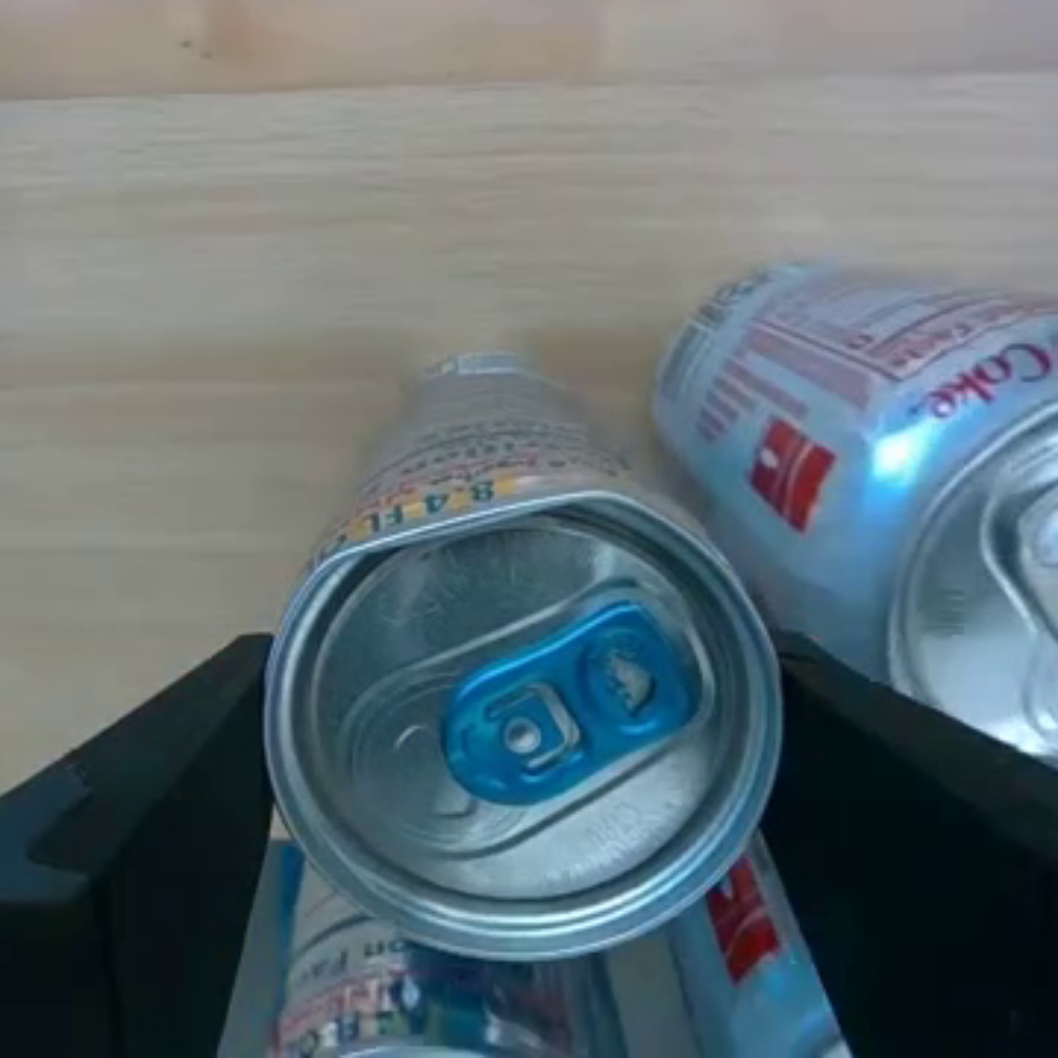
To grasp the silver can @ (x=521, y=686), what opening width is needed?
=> Looks like 5 cm.
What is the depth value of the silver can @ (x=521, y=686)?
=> About 9 cm from the camera.
